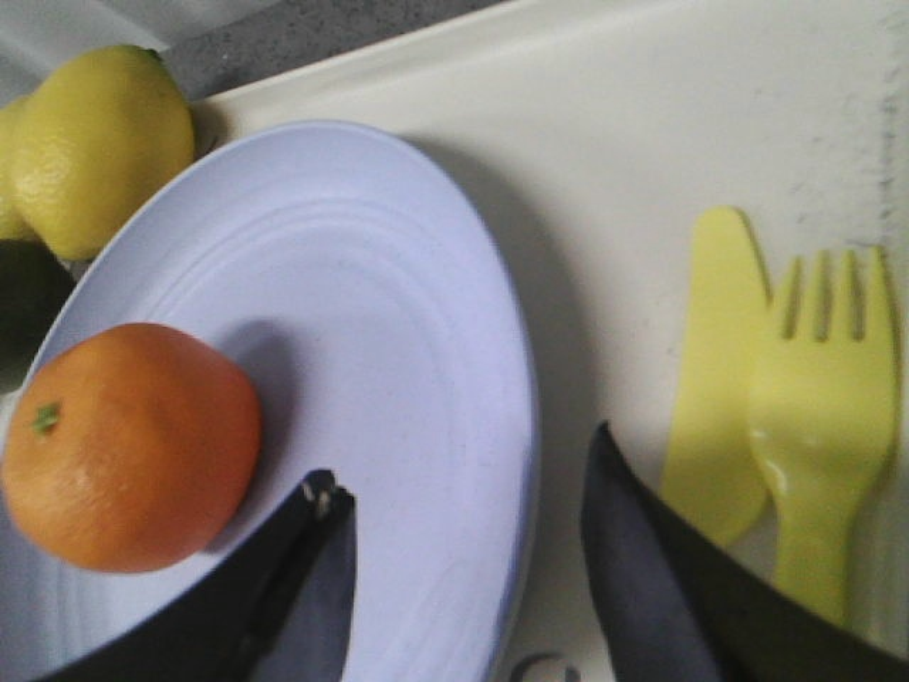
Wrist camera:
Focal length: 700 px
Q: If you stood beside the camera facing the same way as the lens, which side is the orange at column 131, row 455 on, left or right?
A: Left
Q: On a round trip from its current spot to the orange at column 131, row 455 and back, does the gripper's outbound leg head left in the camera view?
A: Yes
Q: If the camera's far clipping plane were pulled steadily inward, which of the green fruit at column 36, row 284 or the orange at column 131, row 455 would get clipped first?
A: The green fruit
